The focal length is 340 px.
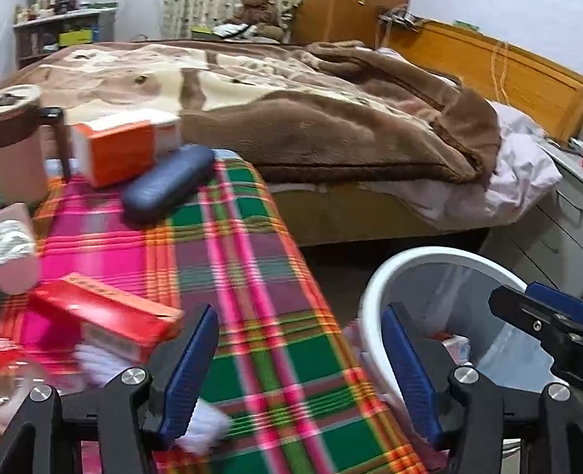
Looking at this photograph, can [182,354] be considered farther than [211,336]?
No

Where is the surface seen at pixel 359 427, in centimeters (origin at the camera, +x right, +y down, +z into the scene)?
(4.6, 13.3, 20.6)

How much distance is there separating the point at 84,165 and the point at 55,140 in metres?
0.060

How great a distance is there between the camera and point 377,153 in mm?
702

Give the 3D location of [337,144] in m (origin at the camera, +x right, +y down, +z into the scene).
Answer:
(0.096, -0.194, 0.690)

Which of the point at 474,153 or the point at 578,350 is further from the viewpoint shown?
the point at 474,153

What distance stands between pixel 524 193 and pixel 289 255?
687mm

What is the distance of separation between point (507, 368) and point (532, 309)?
26.8cm

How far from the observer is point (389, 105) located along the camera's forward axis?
41.69 inches

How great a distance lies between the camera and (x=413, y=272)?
1.194 feet

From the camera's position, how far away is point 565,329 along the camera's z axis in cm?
11.6

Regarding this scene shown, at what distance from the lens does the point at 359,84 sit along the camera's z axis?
127.5 centimetres

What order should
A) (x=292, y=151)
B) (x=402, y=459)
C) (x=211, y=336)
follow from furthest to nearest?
(x=292, y=151) → (x=402, y=459) → (x=211, y=336)

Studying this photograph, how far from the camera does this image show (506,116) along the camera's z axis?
90.0 centimetres

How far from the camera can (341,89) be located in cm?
114.1

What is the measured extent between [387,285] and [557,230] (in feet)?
2.336

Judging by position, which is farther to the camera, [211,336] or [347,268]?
[347,268]

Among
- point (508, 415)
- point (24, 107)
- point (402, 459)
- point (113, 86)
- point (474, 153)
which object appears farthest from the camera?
point (113, 86)

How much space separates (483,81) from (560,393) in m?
1.589

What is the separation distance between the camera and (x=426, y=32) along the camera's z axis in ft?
5.064

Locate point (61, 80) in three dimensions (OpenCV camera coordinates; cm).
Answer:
(-80.8, -52.8, 87.5)

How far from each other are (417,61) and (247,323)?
1889 mm

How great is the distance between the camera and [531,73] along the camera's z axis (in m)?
0.975
